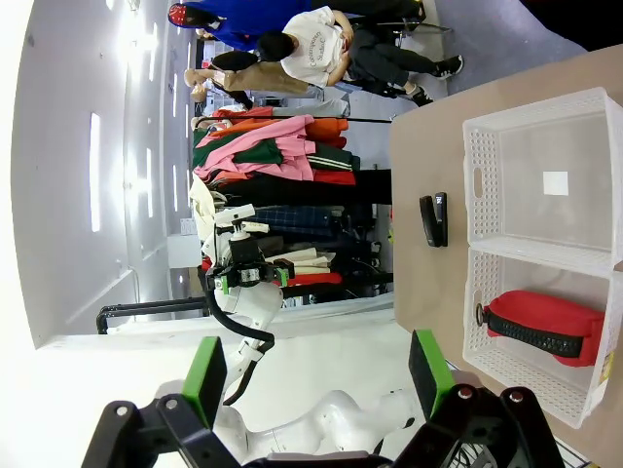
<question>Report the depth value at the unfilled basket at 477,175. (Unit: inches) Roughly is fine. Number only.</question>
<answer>24</answer>
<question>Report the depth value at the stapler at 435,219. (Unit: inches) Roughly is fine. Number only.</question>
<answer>29</answer>
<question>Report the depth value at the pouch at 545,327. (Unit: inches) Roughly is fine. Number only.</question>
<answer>15</answer>
